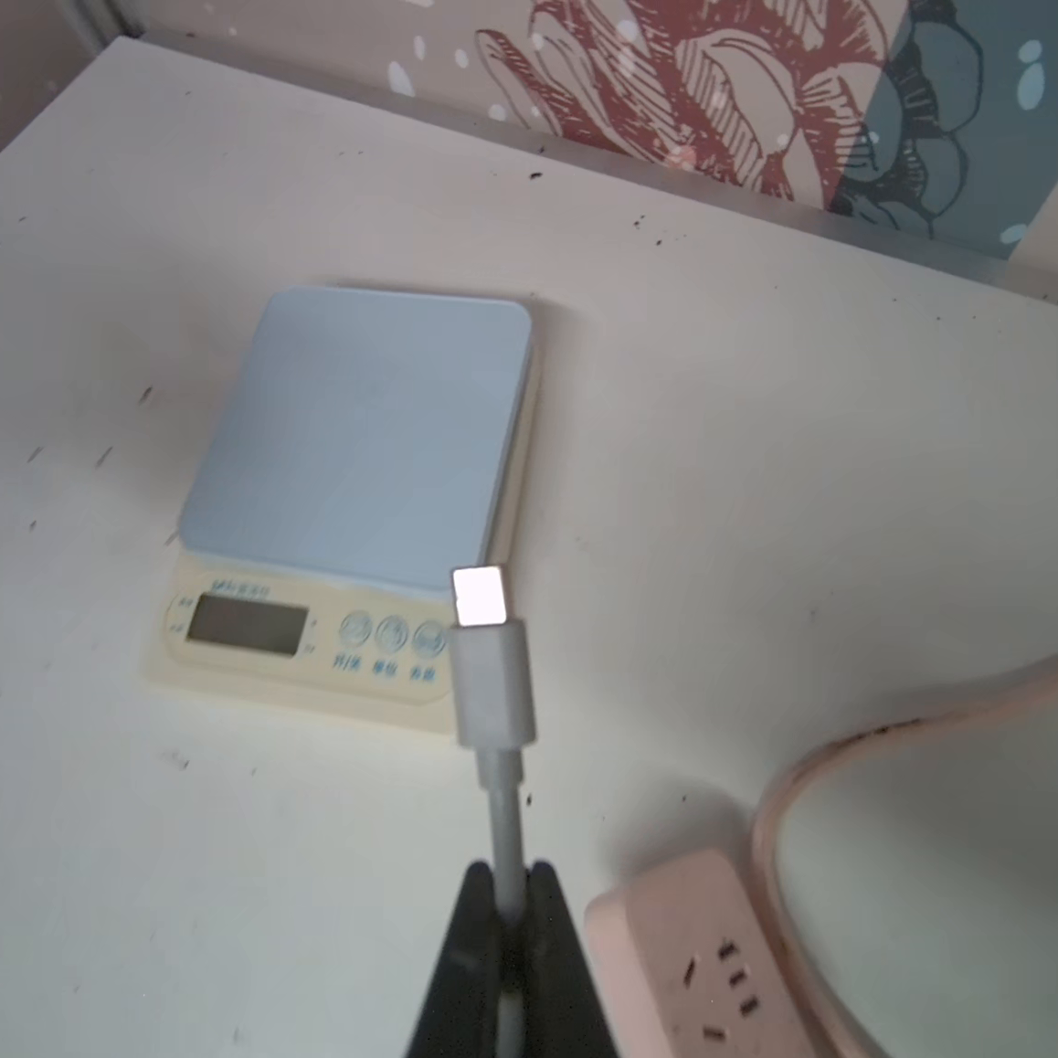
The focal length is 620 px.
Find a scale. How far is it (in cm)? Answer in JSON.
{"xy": [364, 466], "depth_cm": 24.4}
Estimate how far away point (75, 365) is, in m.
0.331
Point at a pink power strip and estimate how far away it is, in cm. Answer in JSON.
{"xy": [698, 1002], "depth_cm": 16.5}
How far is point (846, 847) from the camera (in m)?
0.204
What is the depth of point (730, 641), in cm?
23.3
